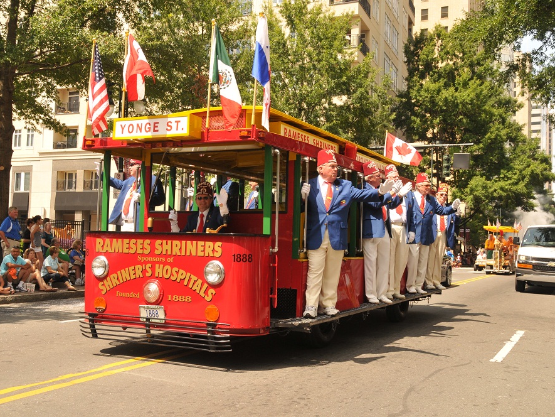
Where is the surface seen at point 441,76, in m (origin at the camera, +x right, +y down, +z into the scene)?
(11.21, -9.04, 43.49)

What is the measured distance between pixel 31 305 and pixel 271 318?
726 centimetres

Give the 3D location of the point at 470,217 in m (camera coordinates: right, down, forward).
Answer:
(13.40, 0.63, 44.10)

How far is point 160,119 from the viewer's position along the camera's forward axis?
7.18 meters

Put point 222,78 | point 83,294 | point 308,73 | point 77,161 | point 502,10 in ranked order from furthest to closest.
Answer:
point 77,161 > point 308,73 > point 502,10 > point 83,294 > point 222,78

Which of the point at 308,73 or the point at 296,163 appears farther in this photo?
the point at 308,73

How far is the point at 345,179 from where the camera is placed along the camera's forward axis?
8675 mm

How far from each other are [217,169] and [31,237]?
9238mm

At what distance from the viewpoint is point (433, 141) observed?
44490 millimetres

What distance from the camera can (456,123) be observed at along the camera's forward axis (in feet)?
139

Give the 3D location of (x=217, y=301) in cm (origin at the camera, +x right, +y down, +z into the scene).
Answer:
(-63, 98, 670)

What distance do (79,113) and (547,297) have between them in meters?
35.7

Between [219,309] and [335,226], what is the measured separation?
6.29 ft

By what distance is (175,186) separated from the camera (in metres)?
8.41

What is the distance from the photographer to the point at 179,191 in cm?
904

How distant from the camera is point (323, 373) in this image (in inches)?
269

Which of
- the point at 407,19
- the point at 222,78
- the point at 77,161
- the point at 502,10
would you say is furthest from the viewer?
the point at 407,19

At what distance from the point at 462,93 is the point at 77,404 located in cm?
3986

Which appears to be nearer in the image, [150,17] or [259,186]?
[259,186]

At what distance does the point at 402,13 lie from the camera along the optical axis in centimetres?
5659

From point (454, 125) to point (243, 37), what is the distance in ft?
69.4

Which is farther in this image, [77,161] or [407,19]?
[407,19]

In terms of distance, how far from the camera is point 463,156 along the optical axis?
28.2 m
